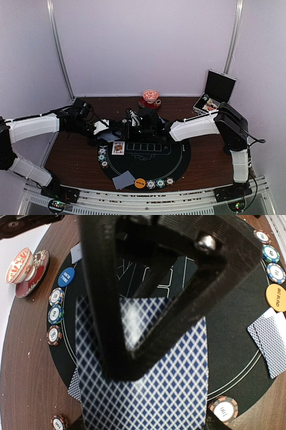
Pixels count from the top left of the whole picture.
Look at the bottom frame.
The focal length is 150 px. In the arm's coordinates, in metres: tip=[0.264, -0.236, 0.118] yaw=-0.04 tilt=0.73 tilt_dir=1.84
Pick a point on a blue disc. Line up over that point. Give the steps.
Blue disc: at (66, 277)
Going straight down, the gripper lands at: (148, 405)
Offset right in the image: about -0.207 m
Offset up in the image: about 0.204 m
Image right, in the arm's axes = (cos(yaw), sin(yaw)) = (cos(-0.04), sin(-0.04)) = (0.999, -0.040)
Image up, in the arm's axes = (-sin(yaw), cos(yaw)) = (0.040, 0.999)
Move = offset right * image right + offset up * image up = -0.207 * (0.999, -0.040) + 0.204 * (0.040, 0.999) = (-0.199, 0.212) m
Goal = tip + move = (0.264, -0.236) + (-0.199, 0.212) = (0.065, -0.024) m
Distance to move = sqrt((-0.199)^2 + 0.212^2) = 0.291 m
Lined up to begin with (within 0.02 m)? 0.291 >= 0.02, so no
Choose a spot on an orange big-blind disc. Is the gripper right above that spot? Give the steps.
Orange big-blind disc: at (276, 297)
Going straight down, the gripper lands at: (148, 405)
Offset right in the image: about 0.181 m
Offset up in the image: about 0.120 m
Image right, in the arm's axes = (cos(yaw), sin(yaw)) = (cos(-0.04), sin(-0.04)) = (0.999, -0.040)
Image up, in the arm's axes = (-sin(yaw), cos(yaw)) = (0.040, 0.999)
Move = offset right * image right + offset up * image up = 0.181 * (0.999, -0.040) + 0.120 * (0.040, 0.999) = (0.186, 0.113) m
Goal = tip + move = (0.264, -0.236) + (0.186, 0.113) = (0.450, -0.123) m
Distance to move = sqrt(0.186^2 + 0.113^2) = 0.218 m
Lined up (within 0.02 m)? 0.218 >= 0.02, so no
